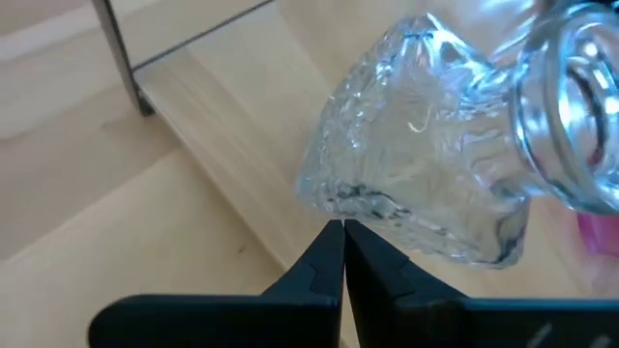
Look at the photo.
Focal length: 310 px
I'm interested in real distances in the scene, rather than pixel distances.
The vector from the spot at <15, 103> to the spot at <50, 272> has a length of 8.9cm.
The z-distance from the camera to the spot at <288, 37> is 18.0cm.
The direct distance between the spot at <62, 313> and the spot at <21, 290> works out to 2.2cm.
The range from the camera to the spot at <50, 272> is 15.9cm.
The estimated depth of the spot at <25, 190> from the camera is 15.9cm.
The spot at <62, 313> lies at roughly 16.0cm from the camera.
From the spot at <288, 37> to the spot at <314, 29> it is 1.9cm.
